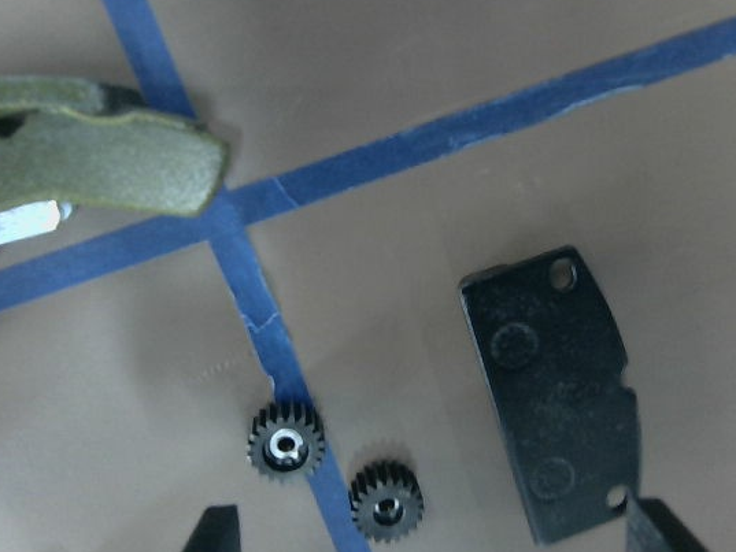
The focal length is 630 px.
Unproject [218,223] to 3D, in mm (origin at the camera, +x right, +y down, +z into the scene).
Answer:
(-43, -15, 185)

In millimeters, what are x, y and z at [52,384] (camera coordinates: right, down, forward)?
(-95, 33, 192)

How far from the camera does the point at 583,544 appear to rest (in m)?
0.225

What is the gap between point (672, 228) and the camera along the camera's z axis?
198mm

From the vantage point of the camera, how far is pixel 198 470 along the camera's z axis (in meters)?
0.205

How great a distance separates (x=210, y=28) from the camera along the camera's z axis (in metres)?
0.174

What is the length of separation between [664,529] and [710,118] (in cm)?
12.6

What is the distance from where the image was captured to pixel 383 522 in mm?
207

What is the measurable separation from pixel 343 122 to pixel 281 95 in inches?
0.74

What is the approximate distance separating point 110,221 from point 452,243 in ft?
0.328

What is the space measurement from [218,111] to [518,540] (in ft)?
0.571

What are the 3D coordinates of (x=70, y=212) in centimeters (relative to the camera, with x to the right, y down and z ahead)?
(-8.3, -1.8, 17.8)

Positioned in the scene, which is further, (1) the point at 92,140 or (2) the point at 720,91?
(2) the point at 720,91

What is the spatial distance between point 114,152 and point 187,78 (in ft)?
0.099

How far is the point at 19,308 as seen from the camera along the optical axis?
0.605 feet

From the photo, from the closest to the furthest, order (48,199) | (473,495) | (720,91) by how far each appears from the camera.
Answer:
(48,199), (720,91), (473,495)

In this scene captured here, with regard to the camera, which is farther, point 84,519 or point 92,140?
point 84,519

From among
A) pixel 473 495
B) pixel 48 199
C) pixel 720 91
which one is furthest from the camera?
pixel 473 495

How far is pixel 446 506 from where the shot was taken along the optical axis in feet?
0.707

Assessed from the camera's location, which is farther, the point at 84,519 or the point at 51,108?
the point at 84,519

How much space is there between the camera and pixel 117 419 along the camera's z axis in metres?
0.197

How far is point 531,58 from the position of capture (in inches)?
7.18

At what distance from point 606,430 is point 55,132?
0.183 metres
